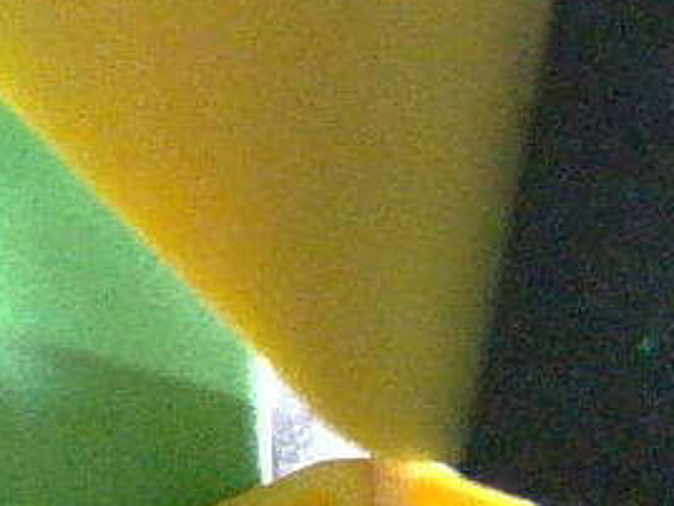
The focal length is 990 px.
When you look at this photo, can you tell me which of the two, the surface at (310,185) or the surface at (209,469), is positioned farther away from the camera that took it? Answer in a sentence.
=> For the surface at (310,185) versus the surface at (209,469), the deeper object is the surface at (209,469).
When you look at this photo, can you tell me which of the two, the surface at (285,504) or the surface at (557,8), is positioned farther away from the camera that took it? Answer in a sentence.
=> For the surface at (285,504) versus the surface at (557,8), the deeper object is the surface at (285,504).
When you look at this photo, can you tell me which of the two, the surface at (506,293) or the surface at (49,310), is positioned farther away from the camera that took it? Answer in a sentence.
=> For the surface at (506,293) versus the surface at (49,310), the deeper object is the surface at (49,310).
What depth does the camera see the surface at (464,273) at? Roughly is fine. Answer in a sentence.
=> The depth of the surface at (464,273) is 3 cm.
